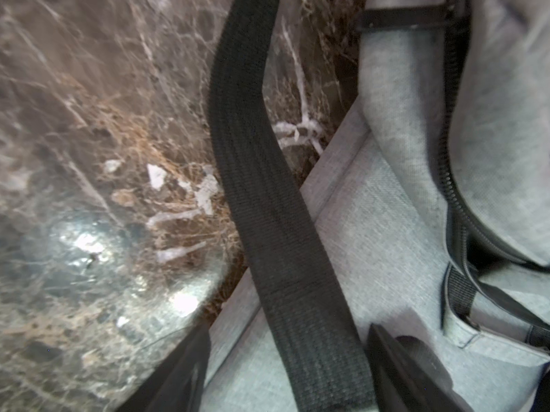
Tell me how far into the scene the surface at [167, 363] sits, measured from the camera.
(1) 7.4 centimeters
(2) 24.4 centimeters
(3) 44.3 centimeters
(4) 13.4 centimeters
1
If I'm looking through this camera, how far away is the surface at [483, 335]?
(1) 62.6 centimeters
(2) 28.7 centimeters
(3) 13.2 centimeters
3
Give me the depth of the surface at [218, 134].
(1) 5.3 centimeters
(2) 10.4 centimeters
2
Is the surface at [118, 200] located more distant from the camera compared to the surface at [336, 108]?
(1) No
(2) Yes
1
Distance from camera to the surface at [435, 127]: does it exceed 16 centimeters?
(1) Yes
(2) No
2
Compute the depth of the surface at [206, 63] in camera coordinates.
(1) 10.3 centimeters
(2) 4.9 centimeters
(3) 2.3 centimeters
1
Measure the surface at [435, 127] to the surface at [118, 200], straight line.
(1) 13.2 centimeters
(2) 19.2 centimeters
1
